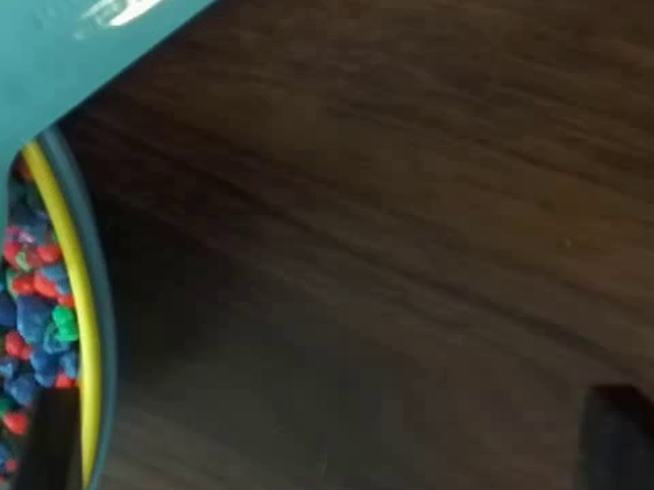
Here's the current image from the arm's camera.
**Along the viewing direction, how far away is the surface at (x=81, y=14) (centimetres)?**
16.0 centimetres

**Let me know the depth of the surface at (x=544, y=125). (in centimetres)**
22.5 centimetres

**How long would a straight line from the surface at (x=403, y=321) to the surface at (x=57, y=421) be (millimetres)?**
118 millimetres

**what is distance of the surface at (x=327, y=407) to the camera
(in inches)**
9.9 inches

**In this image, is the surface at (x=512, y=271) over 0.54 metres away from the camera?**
No

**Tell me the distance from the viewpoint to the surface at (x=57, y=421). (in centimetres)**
13.8 centimetres

